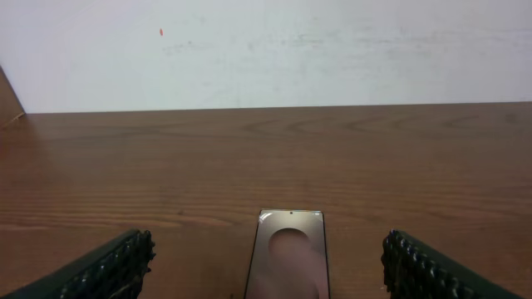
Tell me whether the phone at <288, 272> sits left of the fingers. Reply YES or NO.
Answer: NO
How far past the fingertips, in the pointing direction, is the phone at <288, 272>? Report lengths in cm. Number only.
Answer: 11.2
